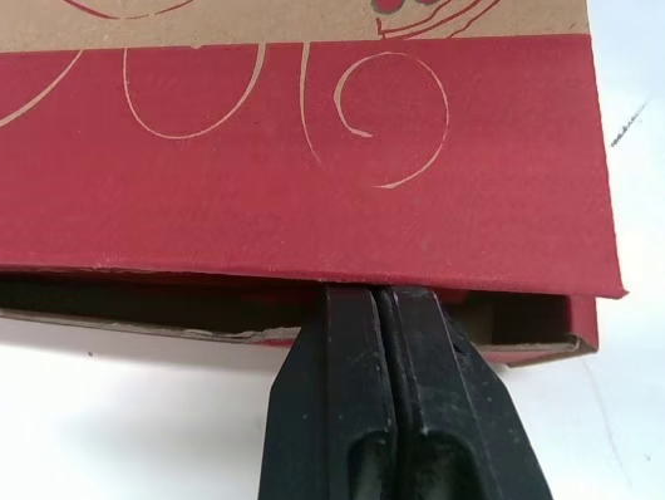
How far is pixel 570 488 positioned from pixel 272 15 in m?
0.147

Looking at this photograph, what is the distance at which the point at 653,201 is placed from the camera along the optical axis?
0.168 meters

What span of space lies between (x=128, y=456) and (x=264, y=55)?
116 mm

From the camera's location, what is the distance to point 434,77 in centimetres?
9.8

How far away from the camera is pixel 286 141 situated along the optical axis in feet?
0.314

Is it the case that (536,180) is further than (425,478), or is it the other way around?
(536,180)

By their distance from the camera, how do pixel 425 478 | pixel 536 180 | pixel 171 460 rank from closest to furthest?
pixel 425 478, pixel 536 180, pixel 171 460

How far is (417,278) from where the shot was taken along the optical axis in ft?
0.275

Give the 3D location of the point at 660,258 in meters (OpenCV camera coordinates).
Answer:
(0.108, 0.003, 0.161)

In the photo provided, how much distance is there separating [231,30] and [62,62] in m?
0.041

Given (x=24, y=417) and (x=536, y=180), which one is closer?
(x=536, y=180)

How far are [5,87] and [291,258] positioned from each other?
0.272 ft

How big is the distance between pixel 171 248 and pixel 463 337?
5.4 cm

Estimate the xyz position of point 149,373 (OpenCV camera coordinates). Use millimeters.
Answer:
(-55, 37, 147)

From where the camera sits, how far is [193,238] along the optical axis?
0.090m

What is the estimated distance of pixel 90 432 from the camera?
0.144 metres

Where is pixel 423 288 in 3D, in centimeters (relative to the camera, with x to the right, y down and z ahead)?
(1.6, 0.7, 8.5)

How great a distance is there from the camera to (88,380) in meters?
0.147

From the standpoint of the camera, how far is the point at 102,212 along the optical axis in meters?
0.095

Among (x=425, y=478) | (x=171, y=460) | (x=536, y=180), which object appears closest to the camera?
(x=425, y=478)

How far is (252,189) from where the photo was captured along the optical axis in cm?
9.3

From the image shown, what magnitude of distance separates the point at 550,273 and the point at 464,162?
2.5cm

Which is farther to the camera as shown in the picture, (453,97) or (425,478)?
(453,97)
